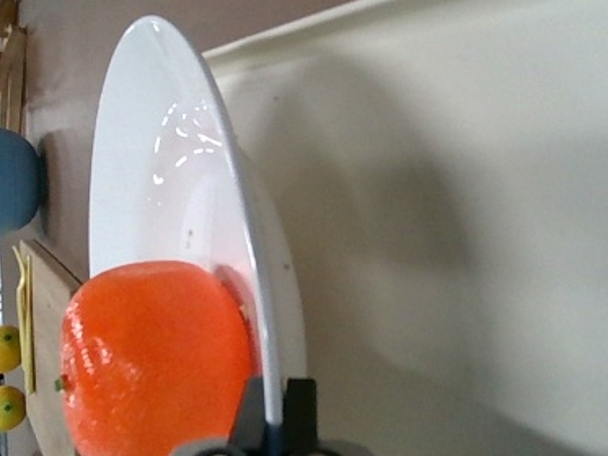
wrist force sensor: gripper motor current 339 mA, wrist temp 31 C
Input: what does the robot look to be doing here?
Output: It seems to be gripping the rim of a white dish that has a round orange-red item in it.
Input: How much distance lies between the orange at <152, 365> and the spot at <550, 202>, point to point?
Output: It comes to 12.4 cm.
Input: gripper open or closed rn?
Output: Looks closed on the dish rim
Input: Based on this photo, what's the distance between point <173, 77> and point <486, 306>?
Output: Close to 14.8 cm.
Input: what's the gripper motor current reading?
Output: 339 mA
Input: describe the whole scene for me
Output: A white dish is at the gripper's fingers, with a shiny orange-red fruit or vegetable in it. A large cream-colored surface with a raised edge fills the right side. On the left there's a blue rounded object, a wooden board, some thin yellow sticks or utensils and two small yellow-orange round items.
